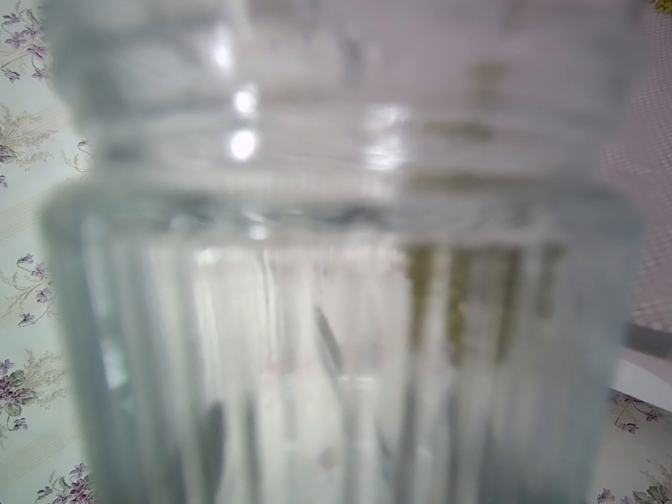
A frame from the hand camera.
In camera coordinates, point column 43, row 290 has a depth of 515 mm.
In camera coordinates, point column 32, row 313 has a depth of 511 mm.
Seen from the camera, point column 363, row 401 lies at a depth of 230 mm.
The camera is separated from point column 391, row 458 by 238 mm.
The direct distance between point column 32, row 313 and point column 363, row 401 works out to 616 mm.
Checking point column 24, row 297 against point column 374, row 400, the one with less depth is point column 374, row 400.
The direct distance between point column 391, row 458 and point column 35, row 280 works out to 644 mm.
